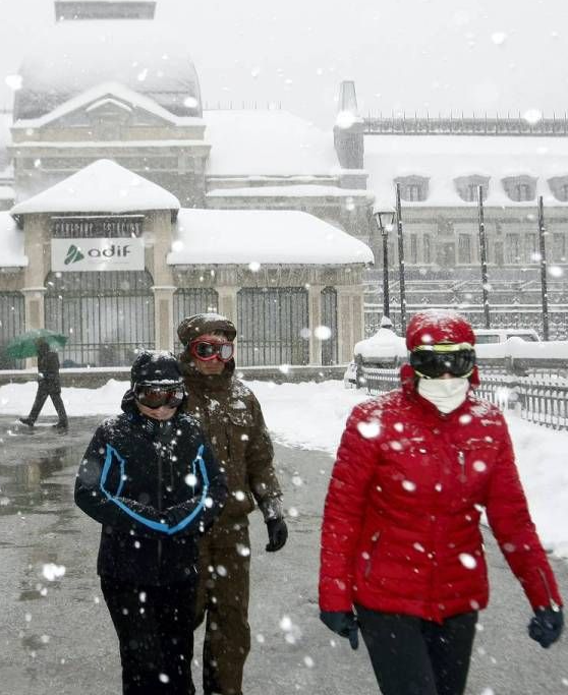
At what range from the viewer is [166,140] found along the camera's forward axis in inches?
1816

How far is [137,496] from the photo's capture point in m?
3.58

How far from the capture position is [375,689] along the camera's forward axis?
4.37 meters

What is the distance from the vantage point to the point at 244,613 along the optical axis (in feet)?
13.4

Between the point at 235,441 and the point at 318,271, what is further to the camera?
the point at 318,271

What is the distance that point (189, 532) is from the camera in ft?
11.7

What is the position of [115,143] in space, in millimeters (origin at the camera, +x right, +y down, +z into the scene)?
(-8081, -9766, 45035)

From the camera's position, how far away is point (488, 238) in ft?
191

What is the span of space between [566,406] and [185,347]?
368 inches

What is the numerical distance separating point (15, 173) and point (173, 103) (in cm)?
858

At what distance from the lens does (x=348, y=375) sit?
83.2ft

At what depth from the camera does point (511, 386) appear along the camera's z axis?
49.8 feet

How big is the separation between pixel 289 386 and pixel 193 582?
967 inches

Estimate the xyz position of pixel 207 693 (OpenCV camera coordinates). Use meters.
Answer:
(-0.33, 1.48, 4.02)

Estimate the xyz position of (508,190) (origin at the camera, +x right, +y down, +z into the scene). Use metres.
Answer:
(14.31, -9.99, 59.75)

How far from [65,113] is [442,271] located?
23.7 meters

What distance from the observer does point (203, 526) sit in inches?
141

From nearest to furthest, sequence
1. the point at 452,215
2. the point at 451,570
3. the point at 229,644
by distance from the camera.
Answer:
the point at 451,570, the point at 229,644, the point at 452,215

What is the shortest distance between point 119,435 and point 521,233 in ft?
189

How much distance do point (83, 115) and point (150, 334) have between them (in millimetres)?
19843

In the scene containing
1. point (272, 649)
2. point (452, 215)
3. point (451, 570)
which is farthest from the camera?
point (452, 215)

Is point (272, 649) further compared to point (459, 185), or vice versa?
point (459, 185)

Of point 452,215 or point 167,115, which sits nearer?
point 167,115
